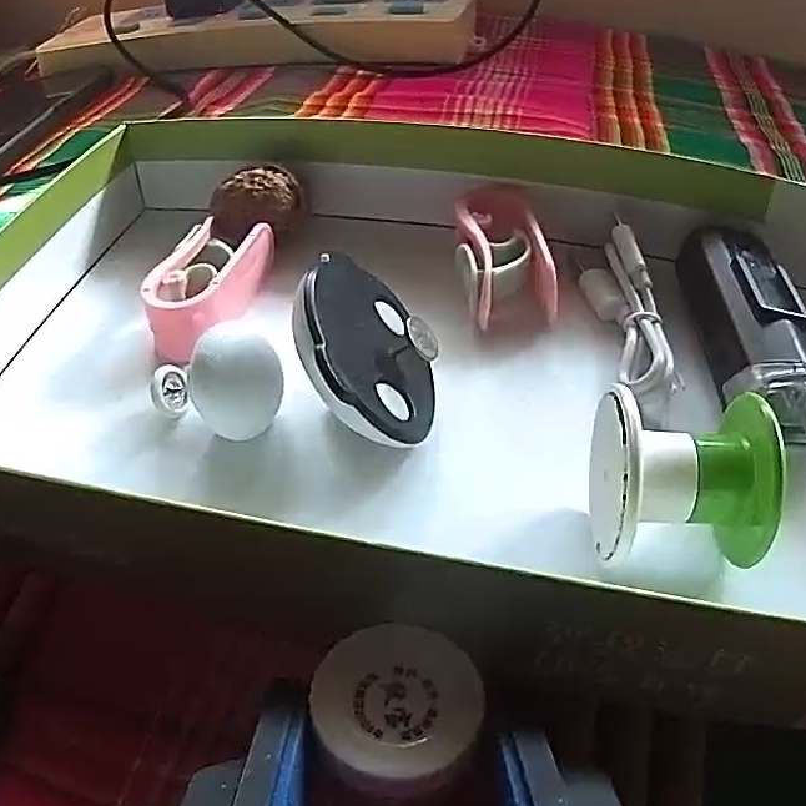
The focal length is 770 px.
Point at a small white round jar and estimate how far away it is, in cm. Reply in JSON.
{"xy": [394, 710], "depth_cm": 11.1}
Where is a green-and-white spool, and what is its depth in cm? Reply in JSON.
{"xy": [688, 479], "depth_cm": 12.7}
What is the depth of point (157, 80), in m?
0.350
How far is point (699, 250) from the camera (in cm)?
18.3
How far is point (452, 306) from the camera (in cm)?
19.8
